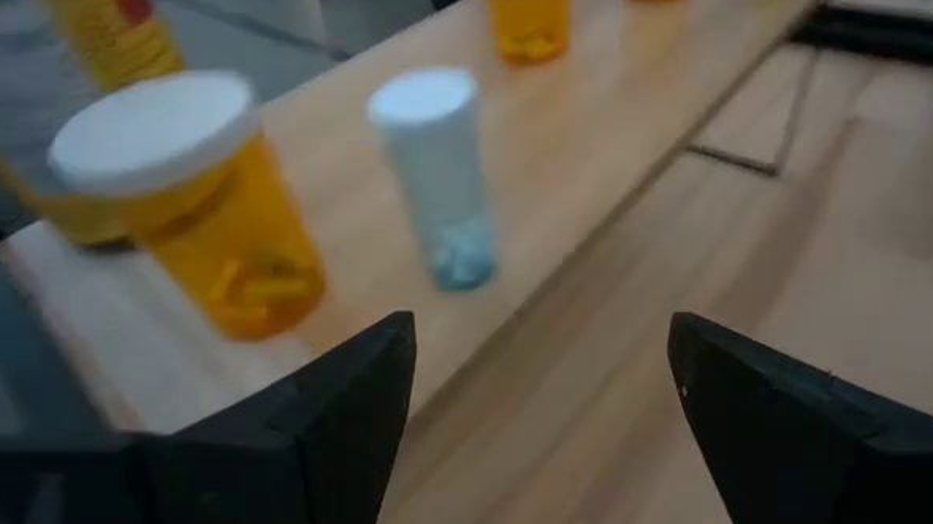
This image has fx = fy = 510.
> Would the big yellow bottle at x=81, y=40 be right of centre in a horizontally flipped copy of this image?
yes
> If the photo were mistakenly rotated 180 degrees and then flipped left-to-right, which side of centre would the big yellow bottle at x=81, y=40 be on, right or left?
left
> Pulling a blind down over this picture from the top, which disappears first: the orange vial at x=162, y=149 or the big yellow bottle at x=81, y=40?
the big yellow bottle
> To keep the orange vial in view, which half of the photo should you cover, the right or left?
right
